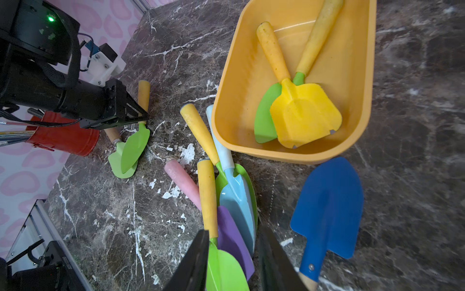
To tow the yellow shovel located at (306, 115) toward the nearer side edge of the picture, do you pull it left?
No

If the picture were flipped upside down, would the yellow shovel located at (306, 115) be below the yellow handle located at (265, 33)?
No

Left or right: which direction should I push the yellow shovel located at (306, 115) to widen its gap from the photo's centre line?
Right

